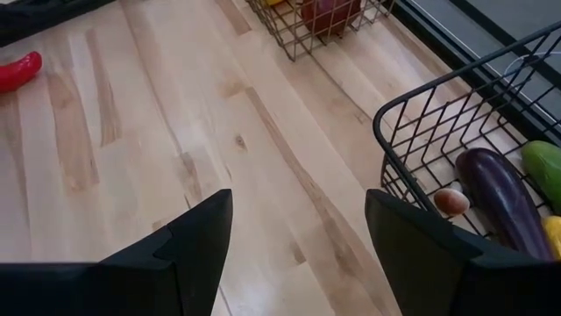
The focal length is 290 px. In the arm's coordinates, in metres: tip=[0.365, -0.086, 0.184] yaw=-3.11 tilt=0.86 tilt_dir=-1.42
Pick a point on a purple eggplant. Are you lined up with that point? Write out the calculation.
Purple eggplant: at (489, 179)
Going straight down, the gripper lands at: (317, 267)
Gap right in the picture ≈ 0.160 m
Gap up in the picture ≈ 0.068 m
Picture right, in the arm's axes = (cos(yaw), sin(yaw)) = (cos(-3.11), sin(-3.11)) = (-1.000, -0.032)
Picture up, in the arm's axes = (-sin(yaw), cos(yaw)) = (0.032, -1.000)
Move = gap right × picture right + gap up × picture up = 0.160 × (-1.000, -0.032) + 0.068 × (0.032, -1.000) = (-0.158, -0.073) m
New position = tip + move = (0.365, -0.086) + (-0.158, -0.073) = (0.207, -0.159) m
Length of the move = √((-0.158)² + (-0.073)²) = 0.174 m
Lined up (within 0.02 m)? 0.174 ≥ 0.02, so no
